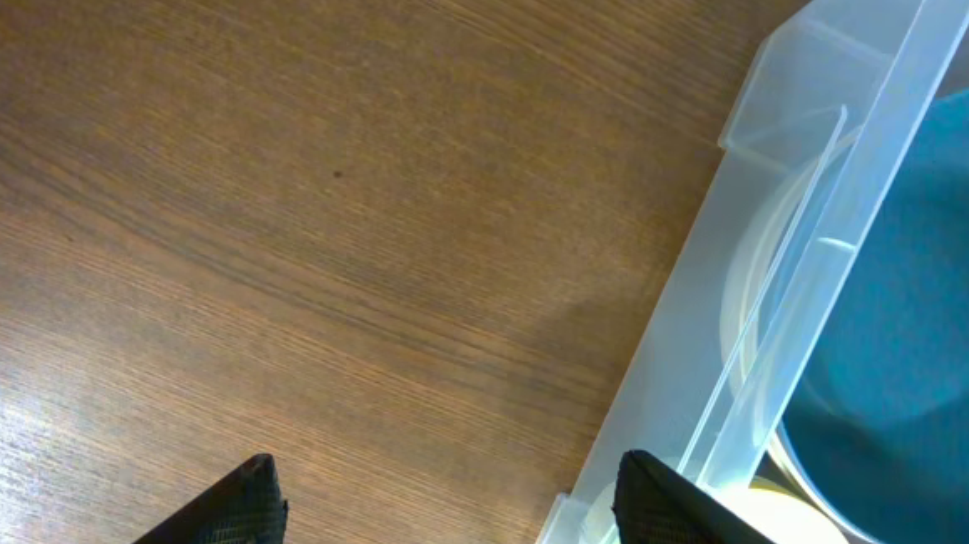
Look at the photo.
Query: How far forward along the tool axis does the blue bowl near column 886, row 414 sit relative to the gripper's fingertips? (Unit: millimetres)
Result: 151 mm
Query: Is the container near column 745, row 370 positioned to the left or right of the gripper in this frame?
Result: Right
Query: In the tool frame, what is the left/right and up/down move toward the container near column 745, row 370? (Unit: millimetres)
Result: 94 mm to the right, then 29 mm down
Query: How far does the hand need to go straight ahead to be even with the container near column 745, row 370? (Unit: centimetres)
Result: 8 cm
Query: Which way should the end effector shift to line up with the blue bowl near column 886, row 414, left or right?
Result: Right
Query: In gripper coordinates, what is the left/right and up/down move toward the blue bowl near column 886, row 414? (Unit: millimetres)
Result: 223 mm to the right, then 108 mm down
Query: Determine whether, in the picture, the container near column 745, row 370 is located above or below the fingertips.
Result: Above
